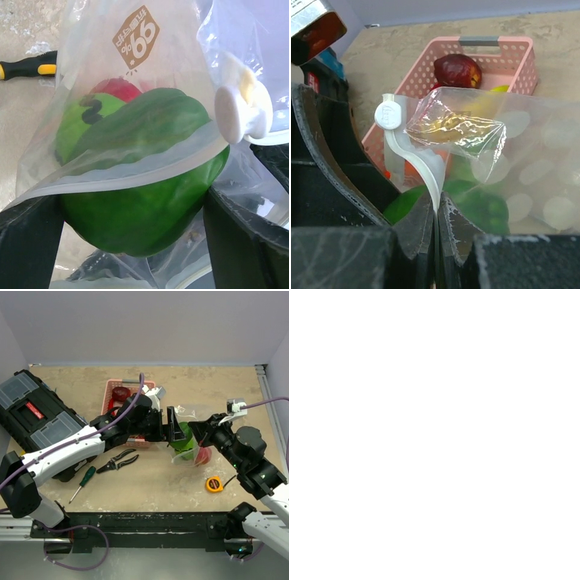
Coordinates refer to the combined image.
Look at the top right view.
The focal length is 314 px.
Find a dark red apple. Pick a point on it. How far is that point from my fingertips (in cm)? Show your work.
Where the fingertips would meet: pixel (435, 197), depth ≈ 14.6 cm
Dark red apple: pixel (457, 71), depth ≈ 54.5 cm
Forward = object depth − fingertip depth = 54.5 − 14.6 = 39.9 cm
Right of the fingertips ≈ 3.2 cm
Down from the fingertips ≈ -12.0 cm
Total distance = √(forward² + right² + down²) = √(39.9² + 3.2² + (-12.0)²) = 41.8 cm
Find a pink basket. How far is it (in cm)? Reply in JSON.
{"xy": [504, 62], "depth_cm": 54.7}
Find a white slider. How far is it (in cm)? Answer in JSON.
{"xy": [387, 114], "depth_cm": 17.1}
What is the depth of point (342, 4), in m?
0.920
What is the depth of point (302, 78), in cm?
21.5
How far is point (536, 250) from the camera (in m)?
0.033
